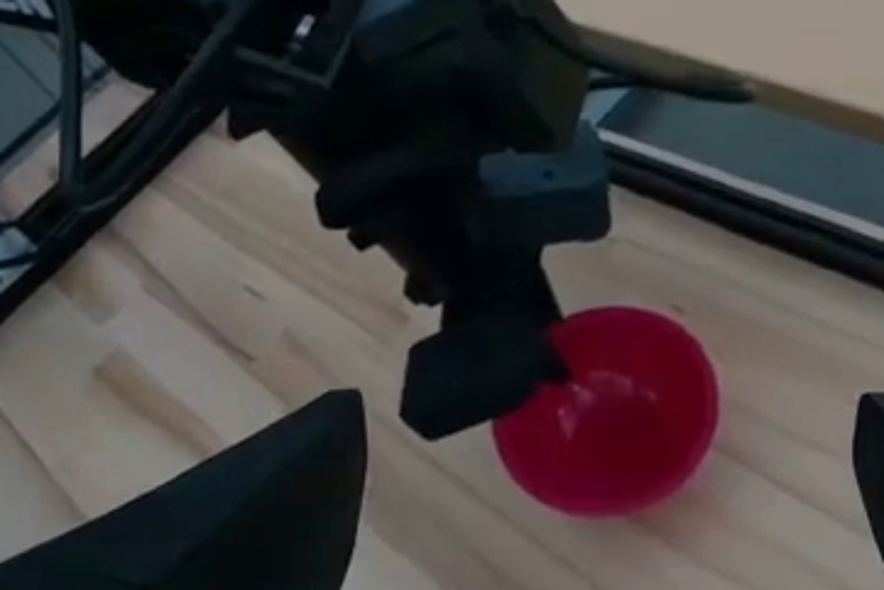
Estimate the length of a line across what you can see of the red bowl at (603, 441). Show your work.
Actual span ≈ 11.6 cm
Edge pixels: (558, 508), (670, 322)
Apparent span = √((670 − 558)² + (508 − 322)²) = 217 px
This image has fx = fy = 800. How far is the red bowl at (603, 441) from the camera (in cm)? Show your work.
Depth = focal length × actual span ÷ apparent span = 800 × 11.6 ÷ 217 = 42.8 cm
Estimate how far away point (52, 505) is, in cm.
53.6
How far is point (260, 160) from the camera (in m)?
0.683
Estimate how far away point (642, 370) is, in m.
0.436
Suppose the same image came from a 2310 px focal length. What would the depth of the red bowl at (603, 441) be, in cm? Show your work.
Depth = focal length × actual span ÷ apparent span = 2310 × 11.6 ÷ 217 = 123.5 cm
